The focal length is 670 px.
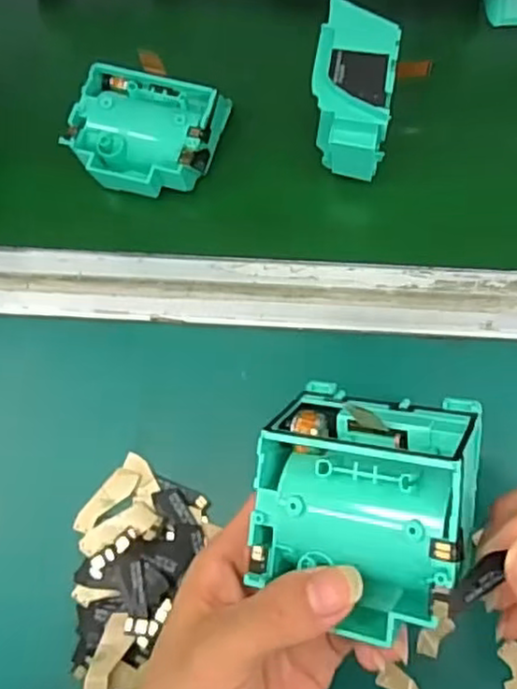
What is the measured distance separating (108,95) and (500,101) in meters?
0.240

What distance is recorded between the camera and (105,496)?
355 millimetres

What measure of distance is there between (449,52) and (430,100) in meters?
0.038

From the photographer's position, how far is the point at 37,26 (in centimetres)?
43.6

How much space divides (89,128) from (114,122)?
14 millimetres

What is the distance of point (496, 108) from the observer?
1.319ft

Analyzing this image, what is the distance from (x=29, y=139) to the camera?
0.417 m

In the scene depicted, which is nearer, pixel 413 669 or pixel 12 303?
pixel 413 669

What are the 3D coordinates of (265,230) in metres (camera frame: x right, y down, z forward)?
(0.004, -0.070, 0.404)

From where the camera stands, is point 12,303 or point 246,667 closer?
point 246,667

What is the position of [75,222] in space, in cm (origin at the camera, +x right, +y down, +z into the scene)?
(-11.3, -7.7, 42.4)

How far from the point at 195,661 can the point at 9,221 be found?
297mm

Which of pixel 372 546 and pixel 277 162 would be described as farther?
pixel 277 162

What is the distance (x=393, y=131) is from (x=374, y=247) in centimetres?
7.4

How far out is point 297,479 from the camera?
0.821 feet

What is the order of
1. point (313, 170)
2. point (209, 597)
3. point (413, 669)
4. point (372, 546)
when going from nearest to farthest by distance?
point (372, 546) → point (209, 597) → point (413, 669) → point (313, 170)

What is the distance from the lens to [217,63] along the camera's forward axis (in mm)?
415

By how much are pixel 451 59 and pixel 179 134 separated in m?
0.189

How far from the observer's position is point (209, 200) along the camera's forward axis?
39.8cm

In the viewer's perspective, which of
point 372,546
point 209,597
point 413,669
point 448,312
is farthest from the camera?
point 448,312

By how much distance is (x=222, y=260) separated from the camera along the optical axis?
1.251ft

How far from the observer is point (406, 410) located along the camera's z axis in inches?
10.04

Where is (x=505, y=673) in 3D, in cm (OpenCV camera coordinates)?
(11.6, 15.2, 32.3)
